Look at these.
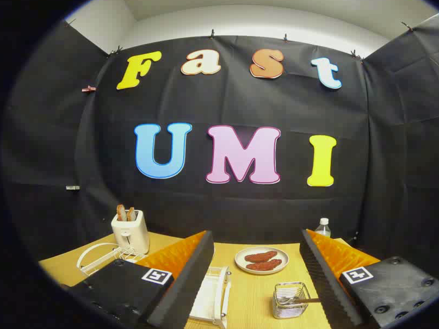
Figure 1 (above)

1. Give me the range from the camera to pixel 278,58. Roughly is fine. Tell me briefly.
Looks like 77 centimetres.
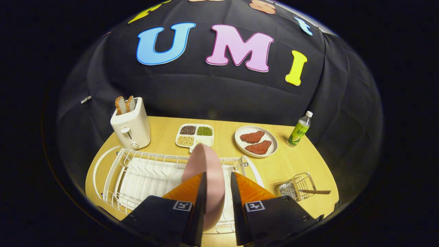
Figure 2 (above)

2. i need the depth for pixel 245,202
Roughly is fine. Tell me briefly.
7 centimetres or so.
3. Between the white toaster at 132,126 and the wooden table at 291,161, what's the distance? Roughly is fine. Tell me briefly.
Approximately 63 centimetres.
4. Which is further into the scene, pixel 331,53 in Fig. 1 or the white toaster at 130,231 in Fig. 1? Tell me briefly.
Pixel 331,53 in Fig. 1, I'd say.
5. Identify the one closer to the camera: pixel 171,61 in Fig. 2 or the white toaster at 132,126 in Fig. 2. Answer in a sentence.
That's the white toaster at 132,126 in Fig. 2.
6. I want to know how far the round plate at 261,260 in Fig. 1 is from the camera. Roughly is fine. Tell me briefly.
54 centimetres or so.
